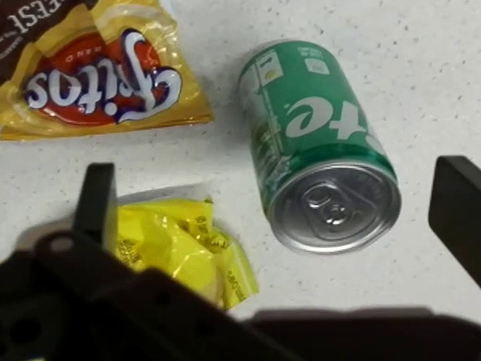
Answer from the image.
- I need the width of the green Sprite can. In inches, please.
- about 2 inches
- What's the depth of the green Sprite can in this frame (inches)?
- about 9 inches
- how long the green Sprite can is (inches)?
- about 4 inches
